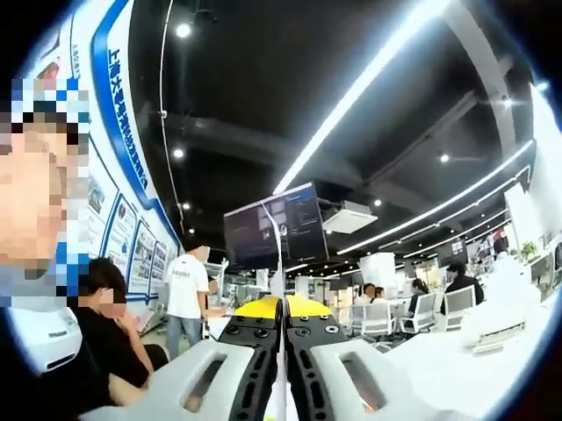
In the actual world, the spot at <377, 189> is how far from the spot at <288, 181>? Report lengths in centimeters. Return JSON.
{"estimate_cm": 178.2}

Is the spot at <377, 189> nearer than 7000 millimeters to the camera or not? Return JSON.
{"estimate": true}

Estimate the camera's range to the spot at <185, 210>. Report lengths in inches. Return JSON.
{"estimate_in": 157.2}

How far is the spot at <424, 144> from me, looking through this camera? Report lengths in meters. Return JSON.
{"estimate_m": 2.055}

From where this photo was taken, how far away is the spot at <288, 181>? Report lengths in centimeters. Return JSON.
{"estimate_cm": 246.9}

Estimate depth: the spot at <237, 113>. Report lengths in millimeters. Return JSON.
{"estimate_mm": 2071}

